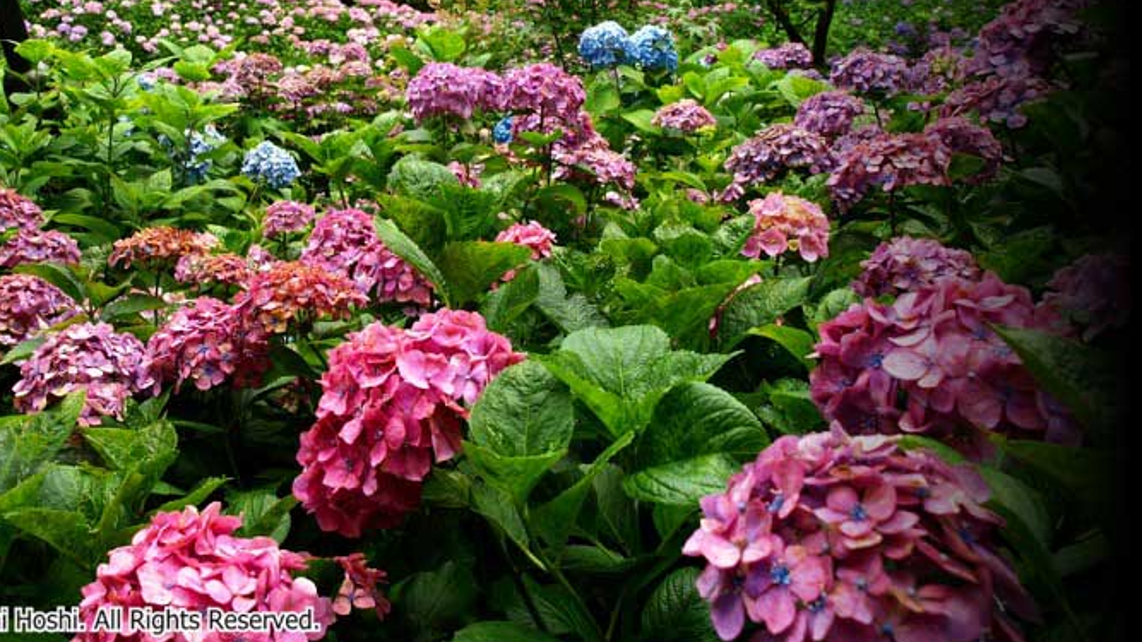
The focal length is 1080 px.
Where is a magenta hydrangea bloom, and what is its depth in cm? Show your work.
Pixel: (937, 367)
Edges: (815, 353), (1074, 420)
Size in the image = sqrt((1074 - 815)^2 + (420 - 353)^2) = 268 px
Actual size ≈ 18.0 cm
Depth = focal length * actual size / size in the image = 1080 * 18.0 / 268 = 72.5 cm
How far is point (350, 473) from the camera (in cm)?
83.0
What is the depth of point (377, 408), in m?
0.821
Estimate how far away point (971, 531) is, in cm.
63.0
